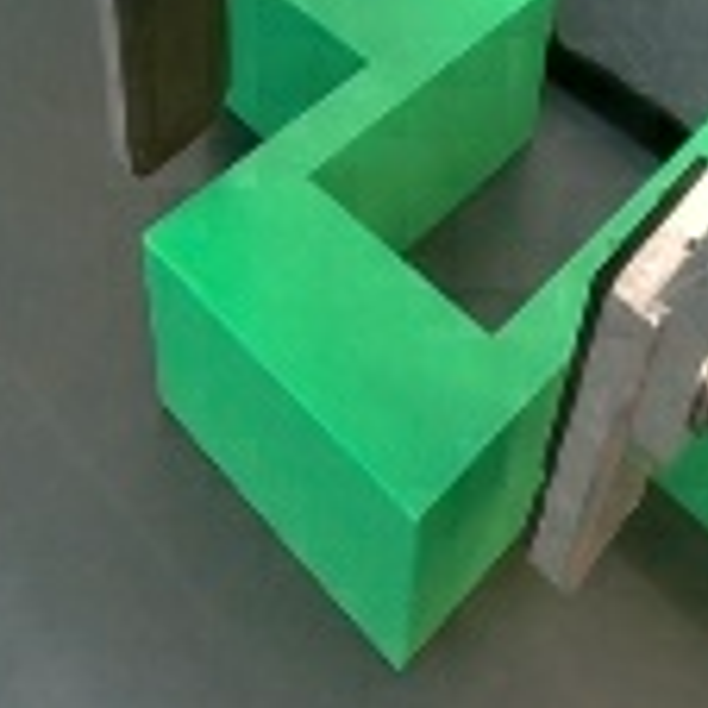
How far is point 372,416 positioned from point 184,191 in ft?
0.293

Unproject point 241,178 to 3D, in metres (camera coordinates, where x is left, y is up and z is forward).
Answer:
(0.019, 0.022, 0.170)

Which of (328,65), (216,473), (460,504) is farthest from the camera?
(328,65)

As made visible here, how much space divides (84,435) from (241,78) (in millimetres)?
77

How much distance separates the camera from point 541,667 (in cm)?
15.6

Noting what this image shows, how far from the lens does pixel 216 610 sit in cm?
15.9

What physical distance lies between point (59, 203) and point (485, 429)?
113 millimetres

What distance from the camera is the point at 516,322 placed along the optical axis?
0.504 ft

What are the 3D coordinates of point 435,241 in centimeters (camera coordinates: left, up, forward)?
(-1.7, 1.7, 21.0)

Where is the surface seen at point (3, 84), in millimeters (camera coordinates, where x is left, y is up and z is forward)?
(84, 48, 234)

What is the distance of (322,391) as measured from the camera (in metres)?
0.145

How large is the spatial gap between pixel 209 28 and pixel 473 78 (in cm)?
5.7

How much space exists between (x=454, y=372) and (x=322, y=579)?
0.114ft

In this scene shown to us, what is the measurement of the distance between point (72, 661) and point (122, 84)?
0.069 metres

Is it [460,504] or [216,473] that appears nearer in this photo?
[460,504]

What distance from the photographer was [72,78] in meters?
0.237

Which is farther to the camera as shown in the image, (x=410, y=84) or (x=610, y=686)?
(x=410, y=84)

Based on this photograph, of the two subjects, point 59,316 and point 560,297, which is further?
point 59,316

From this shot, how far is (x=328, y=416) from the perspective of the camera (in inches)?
5.60

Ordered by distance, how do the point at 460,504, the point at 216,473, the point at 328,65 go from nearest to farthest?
the point at 460,504 < the point at 216,473 < the point at 328,65

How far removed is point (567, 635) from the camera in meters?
0.160

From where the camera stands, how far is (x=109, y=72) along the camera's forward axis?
0.512 ft

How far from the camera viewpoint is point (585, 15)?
0.235 meters
